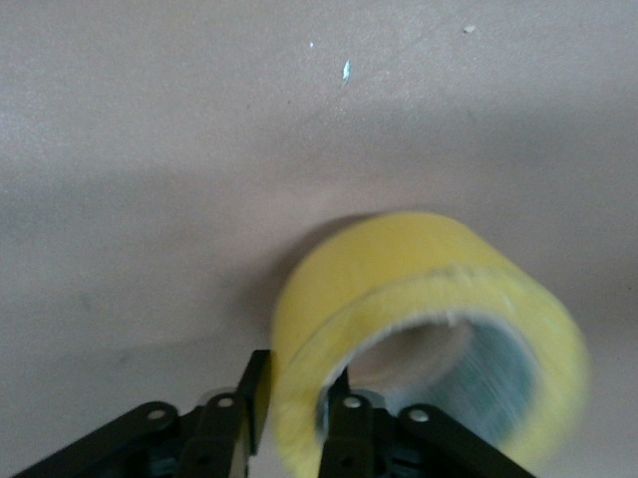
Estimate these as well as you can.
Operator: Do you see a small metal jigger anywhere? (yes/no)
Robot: No.
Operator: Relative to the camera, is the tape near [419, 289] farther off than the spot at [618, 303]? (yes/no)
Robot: No.
